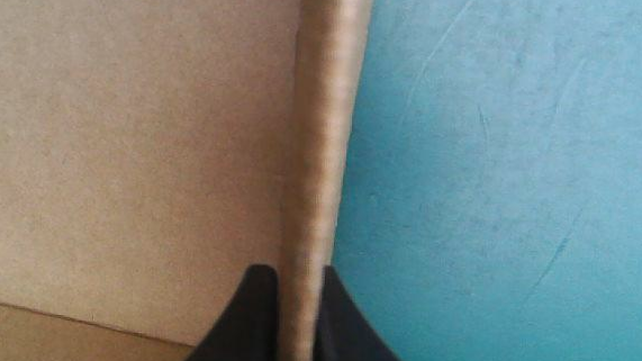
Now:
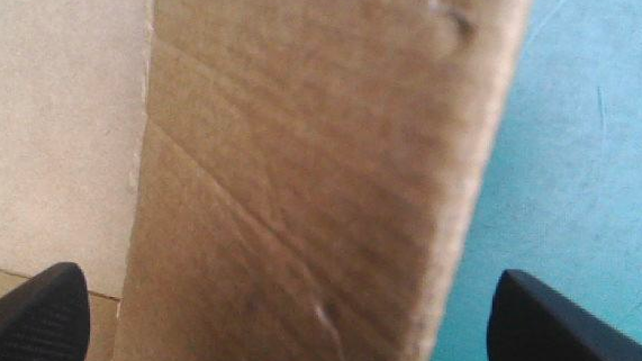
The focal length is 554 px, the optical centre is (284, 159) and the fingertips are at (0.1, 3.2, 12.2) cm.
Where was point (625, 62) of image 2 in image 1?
[496, 84]
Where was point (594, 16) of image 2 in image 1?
[468, 50]
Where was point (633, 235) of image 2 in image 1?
[524, 225]
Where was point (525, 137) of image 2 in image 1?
[427, 149]
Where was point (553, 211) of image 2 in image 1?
[457, 209]
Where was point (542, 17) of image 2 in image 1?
[428, 52]
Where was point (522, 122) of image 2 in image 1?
[423, 137]
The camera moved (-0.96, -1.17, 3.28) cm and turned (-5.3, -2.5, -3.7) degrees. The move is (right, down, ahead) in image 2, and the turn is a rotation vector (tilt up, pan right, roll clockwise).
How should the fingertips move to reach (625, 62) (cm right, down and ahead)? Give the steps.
Same point in image 1: (496, 84)
Lens distortion: small
Without the rotation = (496, 84) rotated by (5.3, 2.5, 3.7) degrees = (534, 44)
Disparity in x = 534 − 625 = -91 px
Pixels from centre = 534 − 284 = 250 px
Depth = (focal length × move right − pixels from centre × move ahead) ÷ disparity = (554 × (-0.96) − 250 × 3.28) ÷ (-91) = (-531.84 − 820) ÷ (-91) = -1351.84 ÷ (-91) = 14.9 cm
Right of the camera = (x − centre x) × depth ÷ focal length = (625 − 284) × 14.9 ÷ 554 = 9.2 cm
Down from the camera = (y − centre y) × depth ÷ focal length = (62 − 159) × 14.9 ÷ 554 = -2.6 cm
Offset = (right, down, depth) − fingertips = (9.2, -2.6, 14.9) − (0.1, 3.2, 12.2) = (9.1, -5.8, 2.7) cm
Between the fingers? no
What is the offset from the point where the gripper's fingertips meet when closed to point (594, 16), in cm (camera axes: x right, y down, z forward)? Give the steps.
Same point in image 1: (468, 50)
Lens distortion: small
Without the rotation = (468, 50) rotated by (5.3, 2.5, 3.7) degrees = (508, 7)
Disparity in x = 508 − 594 = -86 px
Pixels from centre = 508 − 284 = 224 px
Depth = (focal length × move right − pixels from centre × move ahead) ÷ disparity = (554 × (-0.96) − 224 × 3.28) ÷ (-86) = (-531.84 − 734.72) ÷ (-86) = -1266.56 ÷ (-86) = 14.7 cm
Right of the camera = (x − centre x) × depth ÷ focal length = (594 − 284) × 14.7 ÷ 554 = 8.2 cm
Down from the camera = (y − centre y) × depth ÷ focal length = (16 − 159) × 14.7 ÷ 554 = -3.8 cm
Offset = (right, down, depth) − fingertips = (8.2, -3.8, 14.7) − (0.1, 3.2, 12.2) = (8.1, -7.0, 2.5) cm
Between the fingers? no
